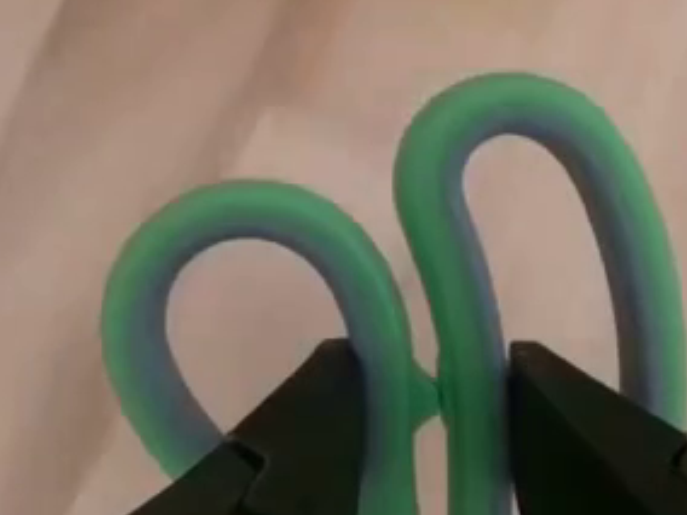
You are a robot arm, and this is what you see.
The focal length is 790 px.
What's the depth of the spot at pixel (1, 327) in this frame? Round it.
0.17 m.

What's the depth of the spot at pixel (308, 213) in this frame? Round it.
0.11 m.

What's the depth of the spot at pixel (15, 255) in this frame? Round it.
0.17 m.

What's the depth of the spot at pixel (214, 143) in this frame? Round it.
0.18 m.

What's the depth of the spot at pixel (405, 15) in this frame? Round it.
0.18 m.

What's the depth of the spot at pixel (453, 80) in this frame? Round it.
0.18 m.

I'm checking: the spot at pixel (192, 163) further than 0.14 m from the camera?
Yes.

